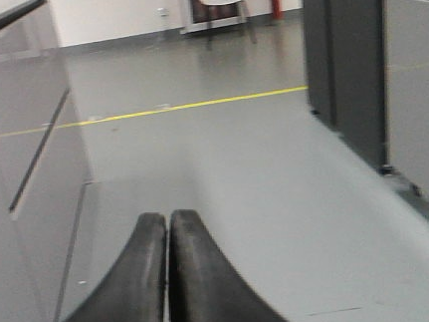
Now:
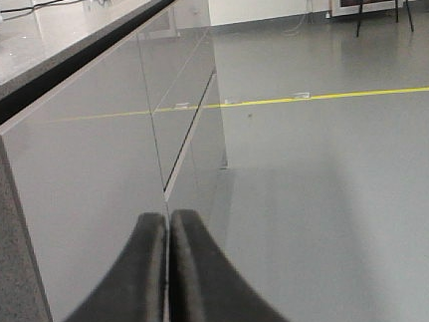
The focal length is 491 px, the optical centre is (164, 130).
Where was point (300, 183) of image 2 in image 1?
[161, 191]
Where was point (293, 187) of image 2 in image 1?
[154, 195]
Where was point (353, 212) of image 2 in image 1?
[208, 211]
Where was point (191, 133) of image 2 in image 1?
[44, 153]
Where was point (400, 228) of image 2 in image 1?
[247, 220]
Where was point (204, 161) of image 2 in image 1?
[62, 179]
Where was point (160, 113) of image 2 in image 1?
[1, 135]
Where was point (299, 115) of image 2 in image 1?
[159, 126]
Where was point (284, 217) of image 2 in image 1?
hidden
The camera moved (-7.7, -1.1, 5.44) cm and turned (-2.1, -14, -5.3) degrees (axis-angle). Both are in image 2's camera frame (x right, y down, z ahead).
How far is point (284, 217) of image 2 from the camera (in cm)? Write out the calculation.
Same point in image 1: hidden, so can't triangulate
Estimated depth ≈ 185.4 cm
